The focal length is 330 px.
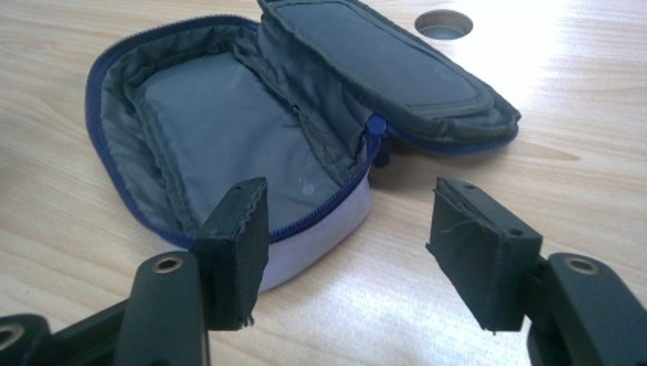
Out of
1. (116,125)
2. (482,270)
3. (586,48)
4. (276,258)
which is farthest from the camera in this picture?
(586,48)

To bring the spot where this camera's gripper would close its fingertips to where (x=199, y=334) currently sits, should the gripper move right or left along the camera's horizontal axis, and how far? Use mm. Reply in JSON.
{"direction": "left", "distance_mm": 28}

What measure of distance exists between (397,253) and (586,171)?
12.5 cm

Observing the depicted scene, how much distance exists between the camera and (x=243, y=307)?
2.97 inches

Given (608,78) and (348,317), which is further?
(608,78)

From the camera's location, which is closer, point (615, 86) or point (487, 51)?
point (615, 86)

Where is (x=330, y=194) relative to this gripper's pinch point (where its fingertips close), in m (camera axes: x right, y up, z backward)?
(-0.005, 0.000, -0.077)

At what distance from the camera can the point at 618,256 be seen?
6.40 inches

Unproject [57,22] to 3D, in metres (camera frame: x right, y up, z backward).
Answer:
(-0.302, 0.183, -0.375)

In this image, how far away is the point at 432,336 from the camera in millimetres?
149

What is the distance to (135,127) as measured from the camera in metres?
0.23

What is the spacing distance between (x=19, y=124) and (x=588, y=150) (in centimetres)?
41.8

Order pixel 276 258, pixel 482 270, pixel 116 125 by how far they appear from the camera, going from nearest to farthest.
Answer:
pixel 482 270, pixel 276 258, pixel 116 125

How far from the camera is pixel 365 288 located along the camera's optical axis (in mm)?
165

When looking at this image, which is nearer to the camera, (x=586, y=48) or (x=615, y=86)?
(x=615, y=86)

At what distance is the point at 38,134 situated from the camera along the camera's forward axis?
10.23 inches

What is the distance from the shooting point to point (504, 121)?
19.6 cm

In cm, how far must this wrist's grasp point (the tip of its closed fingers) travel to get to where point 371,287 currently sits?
7.1

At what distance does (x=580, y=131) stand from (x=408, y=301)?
0.16m

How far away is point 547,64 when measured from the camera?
250 millimetres

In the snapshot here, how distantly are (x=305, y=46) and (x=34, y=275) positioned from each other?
0.21 meters

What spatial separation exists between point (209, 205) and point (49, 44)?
1.012 feet

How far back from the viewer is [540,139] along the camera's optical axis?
20.9cm

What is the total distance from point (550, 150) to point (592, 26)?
152 millimetres

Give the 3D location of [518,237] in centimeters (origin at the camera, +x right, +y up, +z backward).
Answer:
(4.1, -1.1, -6.9)

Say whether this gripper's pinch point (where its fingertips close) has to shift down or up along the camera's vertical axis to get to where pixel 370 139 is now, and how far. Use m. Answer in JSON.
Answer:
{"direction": "up", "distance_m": 0.030}

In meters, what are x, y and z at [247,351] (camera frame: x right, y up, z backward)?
(-0.035, -0.079, -0.153)
